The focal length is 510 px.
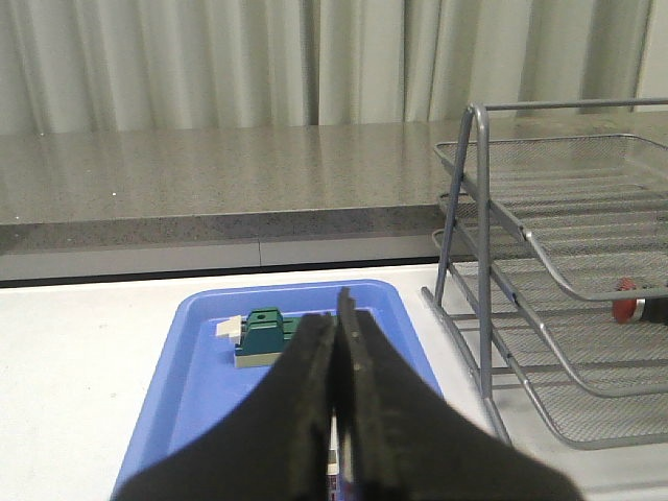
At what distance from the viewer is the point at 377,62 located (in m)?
1.269

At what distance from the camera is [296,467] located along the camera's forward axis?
6.2cm

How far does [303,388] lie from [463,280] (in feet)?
1.627

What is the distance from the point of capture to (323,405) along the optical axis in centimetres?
8.7

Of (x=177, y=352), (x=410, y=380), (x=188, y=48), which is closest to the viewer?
(x=410, y=380)

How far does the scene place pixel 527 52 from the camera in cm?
129.4

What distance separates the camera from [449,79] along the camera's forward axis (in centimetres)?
130.8

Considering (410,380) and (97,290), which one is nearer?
(410,380)

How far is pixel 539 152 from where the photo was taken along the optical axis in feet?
2.189

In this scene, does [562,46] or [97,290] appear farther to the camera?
[562,46]

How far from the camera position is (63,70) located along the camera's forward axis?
1226 millimetres

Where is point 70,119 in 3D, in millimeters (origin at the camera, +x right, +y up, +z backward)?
(-651, 265, -1270)

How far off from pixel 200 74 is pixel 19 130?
468 millimetres

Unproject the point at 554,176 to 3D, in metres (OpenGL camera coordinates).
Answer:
(0.270, 0.062, -0.633)

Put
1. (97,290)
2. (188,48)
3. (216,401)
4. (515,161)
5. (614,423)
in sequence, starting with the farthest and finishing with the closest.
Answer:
(188,48)
(97,290)
(515,161)
(216,401)
(614,423)

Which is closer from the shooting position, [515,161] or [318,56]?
[515,161]

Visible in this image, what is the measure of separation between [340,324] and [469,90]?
53.74 inches

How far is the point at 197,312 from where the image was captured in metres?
0.625

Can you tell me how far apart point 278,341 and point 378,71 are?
3.003 ft

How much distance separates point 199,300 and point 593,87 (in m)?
1.195

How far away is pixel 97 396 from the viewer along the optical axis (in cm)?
51.8

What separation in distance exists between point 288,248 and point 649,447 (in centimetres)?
48.8

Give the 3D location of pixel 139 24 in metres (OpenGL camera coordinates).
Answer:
(-0.473, 0.490, -1.247)
